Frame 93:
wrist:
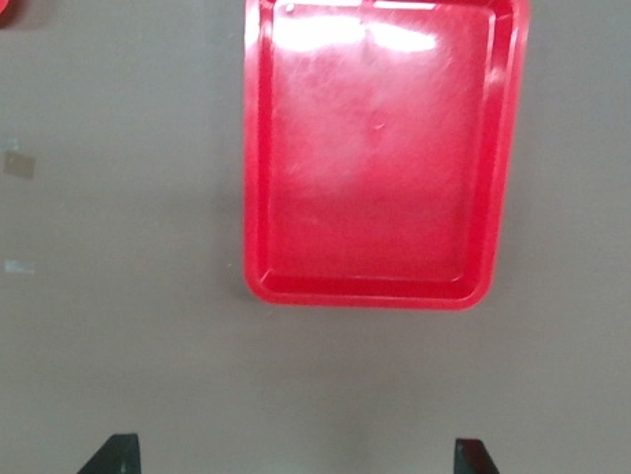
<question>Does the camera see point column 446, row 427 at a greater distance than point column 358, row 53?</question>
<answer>Yes.</answer>
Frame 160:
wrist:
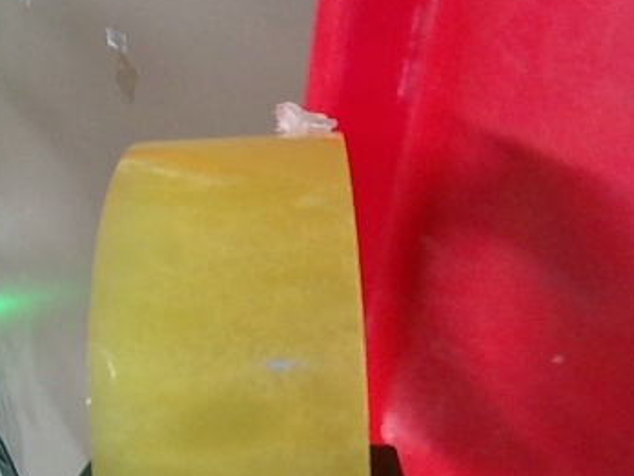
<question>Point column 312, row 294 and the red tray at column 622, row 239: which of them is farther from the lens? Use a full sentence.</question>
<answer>Of the two, point column 312, row 294 and the red tray at column 622, row 239, the farther is the red tray at column 622, row 239.</answer>
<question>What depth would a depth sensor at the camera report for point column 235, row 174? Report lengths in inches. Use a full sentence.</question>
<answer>From the viewpoint of this photo, point column 235, row 174 is 5.5 inches away.</answer>
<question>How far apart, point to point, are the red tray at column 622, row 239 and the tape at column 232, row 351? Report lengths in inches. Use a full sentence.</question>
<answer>A straight line from the red tray at column 622, row 239 to the tape at column 232, row 351 would be 4.7 inches long.</answer>
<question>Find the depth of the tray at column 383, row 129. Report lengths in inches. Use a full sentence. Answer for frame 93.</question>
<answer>The tray at column 383, row 129 sits 21.7 inches from the camera.</answer>
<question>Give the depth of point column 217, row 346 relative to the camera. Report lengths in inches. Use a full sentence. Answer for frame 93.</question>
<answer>The estimated depth of point column 217, row 346 from the camera is 24.4 inches.</answer>
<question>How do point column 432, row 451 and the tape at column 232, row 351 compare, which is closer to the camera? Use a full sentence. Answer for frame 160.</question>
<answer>Comparing how far point column 432, row 451 and the tape at column 232, row 351 are from the camera, the nearer is the tape at column 232, row 351.</answer>
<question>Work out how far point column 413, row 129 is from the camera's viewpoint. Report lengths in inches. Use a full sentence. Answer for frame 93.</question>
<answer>Point column 413, row 129 has a depth from the camera of 21.7 inches.</answer>
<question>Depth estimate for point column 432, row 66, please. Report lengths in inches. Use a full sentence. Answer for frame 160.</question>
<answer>By my estimate, point column 432, row 66 is 9.2 inches from the camera.</answer>
